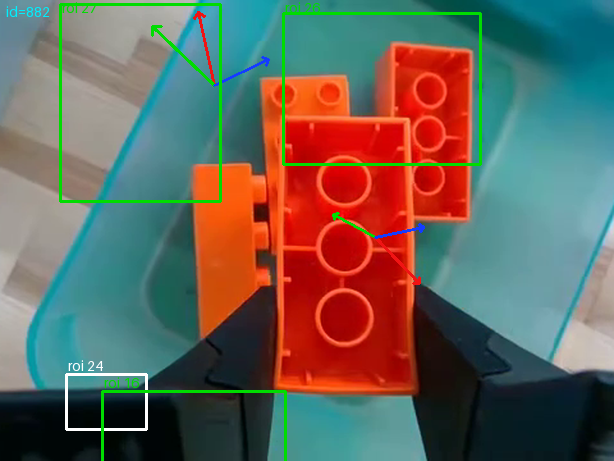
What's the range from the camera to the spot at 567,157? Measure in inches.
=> Estimated at 7.3 inches.
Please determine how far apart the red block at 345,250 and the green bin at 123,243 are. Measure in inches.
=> Looks like 4.1 inches.
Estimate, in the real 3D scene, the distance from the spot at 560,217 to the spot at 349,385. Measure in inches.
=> Just about 5.9 inches.
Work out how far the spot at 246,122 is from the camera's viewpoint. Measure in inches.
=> The depth is 6.6 inches.
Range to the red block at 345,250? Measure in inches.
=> Its depth is about 3.9 inches.
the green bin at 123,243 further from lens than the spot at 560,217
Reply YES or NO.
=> NO
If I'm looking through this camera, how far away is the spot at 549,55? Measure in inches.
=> Close to 7.0 inches.
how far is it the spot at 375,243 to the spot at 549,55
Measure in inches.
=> Best guess: 5.5 inches.
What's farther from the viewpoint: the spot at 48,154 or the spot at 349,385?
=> The spot at 48,154 is farther.
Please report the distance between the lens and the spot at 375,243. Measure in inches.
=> Roughly 3.9 inches from the viewpoint.
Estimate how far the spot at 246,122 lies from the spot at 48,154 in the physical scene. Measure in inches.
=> I get 3.1 inches.
